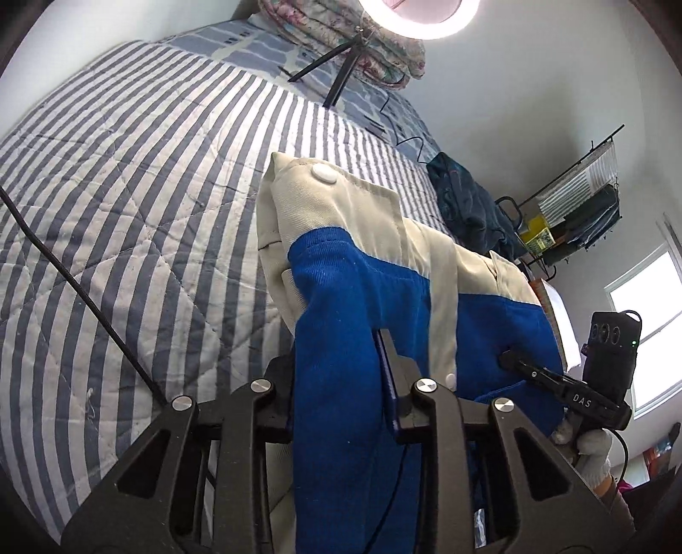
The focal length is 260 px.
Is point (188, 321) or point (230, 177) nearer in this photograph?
point (188, 321)

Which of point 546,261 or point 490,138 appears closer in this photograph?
point 490,138

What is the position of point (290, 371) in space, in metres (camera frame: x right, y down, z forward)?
(-0.018, 0.036, 0.087)

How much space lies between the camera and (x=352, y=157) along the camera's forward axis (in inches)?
14.87

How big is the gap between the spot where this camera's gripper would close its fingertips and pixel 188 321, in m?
0.096

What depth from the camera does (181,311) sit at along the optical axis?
0.141 metres

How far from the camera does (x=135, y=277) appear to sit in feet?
0.424

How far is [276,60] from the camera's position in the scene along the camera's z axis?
479mm

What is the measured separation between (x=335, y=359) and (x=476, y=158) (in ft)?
6.765

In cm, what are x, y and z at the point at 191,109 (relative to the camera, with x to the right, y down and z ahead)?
(-17.6, -18.9, 22.7)

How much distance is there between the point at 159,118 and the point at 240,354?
0.255 metres

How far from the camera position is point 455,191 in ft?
1.487

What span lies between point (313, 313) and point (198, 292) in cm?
10.4

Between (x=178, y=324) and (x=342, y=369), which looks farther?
(x=178, y=324)

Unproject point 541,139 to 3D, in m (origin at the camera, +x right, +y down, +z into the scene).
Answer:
(1.549, -1.019, 1.395)

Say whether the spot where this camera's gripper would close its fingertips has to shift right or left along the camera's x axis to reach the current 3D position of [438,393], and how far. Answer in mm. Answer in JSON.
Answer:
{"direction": "right", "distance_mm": 31}

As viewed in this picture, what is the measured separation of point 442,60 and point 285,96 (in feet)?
4.298

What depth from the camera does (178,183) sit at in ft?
0.594

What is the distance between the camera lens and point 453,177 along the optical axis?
468 millimetres

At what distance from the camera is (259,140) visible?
0.269 meters

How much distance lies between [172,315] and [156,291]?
0.020 m

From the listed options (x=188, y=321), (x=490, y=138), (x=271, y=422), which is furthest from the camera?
(x=490, y=138)

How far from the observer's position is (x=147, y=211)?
0.152m

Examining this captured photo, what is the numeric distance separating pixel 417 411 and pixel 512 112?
6.603 ft

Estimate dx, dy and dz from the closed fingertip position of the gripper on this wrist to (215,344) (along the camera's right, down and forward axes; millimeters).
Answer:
(-78, 11, 14)

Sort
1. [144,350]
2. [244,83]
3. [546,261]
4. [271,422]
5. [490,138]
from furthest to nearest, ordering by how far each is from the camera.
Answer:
[546,261] > [490,138] > [244,83] > [144,350] > [271,422]

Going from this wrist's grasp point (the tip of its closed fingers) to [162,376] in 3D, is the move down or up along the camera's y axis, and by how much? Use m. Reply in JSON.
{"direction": "down", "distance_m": 0.026}
